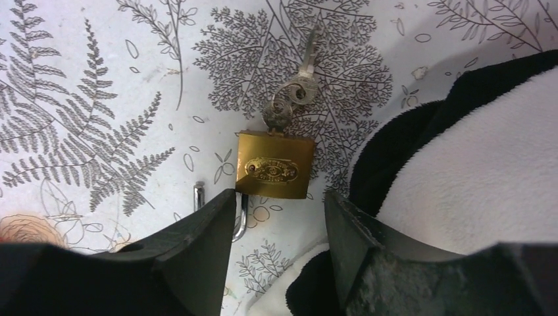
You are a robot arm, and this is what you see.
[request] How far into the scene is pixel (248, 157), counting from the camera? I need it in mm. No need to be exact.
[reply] 140 millimetres
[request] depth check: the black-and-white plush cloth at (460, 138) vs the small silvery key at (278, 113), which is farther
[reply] The small silvery key
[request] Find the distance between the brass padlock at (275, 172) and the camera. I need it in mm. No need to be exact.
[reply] 142 millimetres
